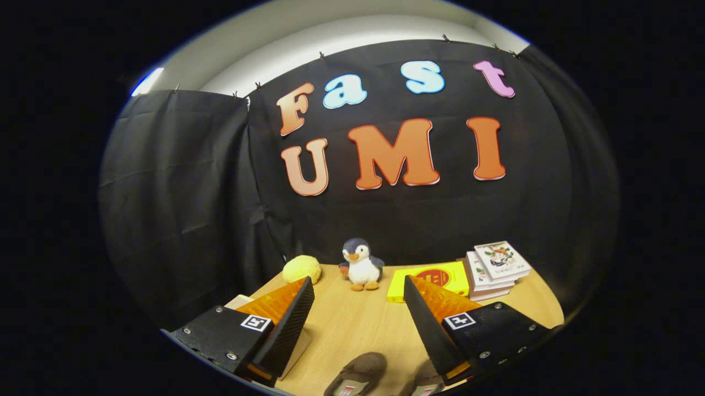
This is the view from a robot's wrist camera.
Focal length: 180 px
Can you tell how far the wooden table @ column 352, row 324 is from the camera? 42.7 cm
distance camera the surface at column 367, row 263 63.4 cm
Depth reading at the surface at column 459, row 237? 71.2 cm
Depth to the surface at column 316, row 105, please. 78.0 cm
